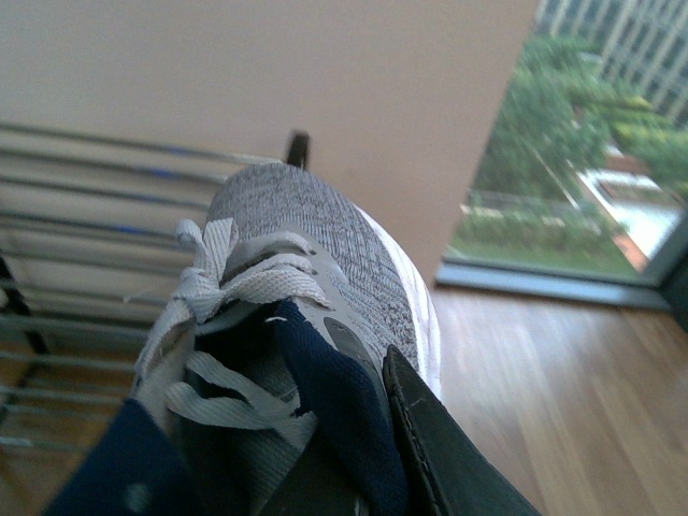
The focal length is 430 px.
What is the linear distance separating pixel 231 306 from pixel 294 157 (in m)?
0.41

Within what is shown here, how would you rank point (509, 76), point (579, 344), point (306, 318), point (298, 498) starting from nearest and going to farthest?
point (298, 498) < point (306, 318) < point (509, 76) < point (579, 344)

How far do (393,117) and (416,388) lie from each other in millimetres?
524

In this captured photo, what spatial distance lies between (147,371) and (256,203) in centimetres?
7.9

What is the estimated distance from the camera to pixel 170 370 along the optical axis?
0.326 ft

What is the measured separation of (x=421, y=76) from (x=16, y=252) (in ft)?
2.20

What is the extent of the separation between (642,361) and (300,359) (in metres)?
1.14

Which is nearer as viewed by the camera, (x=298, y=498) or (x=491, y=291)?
(x=298, y=498)

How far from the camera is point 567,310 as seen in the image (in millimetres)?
1088

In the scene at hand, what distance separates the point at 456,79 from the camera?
1.726ft

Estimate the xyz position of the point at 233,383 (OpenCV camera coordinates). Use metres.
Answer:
(-0.025, 0.027, 0.097)

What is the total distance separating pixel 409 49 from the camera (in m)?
0.50

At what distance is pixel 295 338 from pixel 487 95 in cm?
54.9

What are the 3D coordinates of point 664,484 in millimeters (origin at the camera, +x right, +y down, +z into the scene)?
(572, 395, 757)

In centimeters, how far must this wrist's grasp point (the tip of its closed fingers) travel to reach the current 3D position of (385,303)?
3.5

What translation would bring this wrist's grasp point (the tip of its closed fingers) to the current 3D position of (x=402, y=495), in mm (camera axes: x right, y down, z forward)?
(1, 13, -35)

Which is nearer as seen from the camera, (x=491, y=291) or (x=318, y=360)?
(x=318, y=360)

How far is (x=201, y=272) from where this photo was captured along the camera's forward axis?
107 mm

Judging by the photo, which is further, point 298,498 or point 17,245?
point 17,245

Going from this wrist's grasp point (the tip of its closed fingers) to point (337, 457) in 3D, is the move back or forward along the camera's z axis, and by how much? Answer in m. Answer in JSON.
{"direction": "back", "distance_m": 0.036}

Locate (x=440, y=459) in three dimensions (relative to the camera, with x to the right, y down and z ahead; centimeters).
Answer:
(1.5, 3.0, 6.4)

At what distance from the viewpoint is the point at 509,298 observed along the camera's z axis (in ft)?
3.66

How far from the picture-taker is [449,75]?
524mm

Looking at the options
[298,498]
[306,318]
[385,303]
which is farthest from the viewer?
[385,303]

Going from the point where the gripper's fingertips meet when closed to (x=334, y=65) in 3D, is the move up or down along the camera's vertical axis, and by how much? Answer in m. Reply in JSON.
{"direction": "up", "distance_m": 0.260}

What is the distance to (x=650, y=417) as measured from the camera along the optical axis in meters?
0.85

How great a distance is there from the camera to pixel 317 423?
76 millimetres
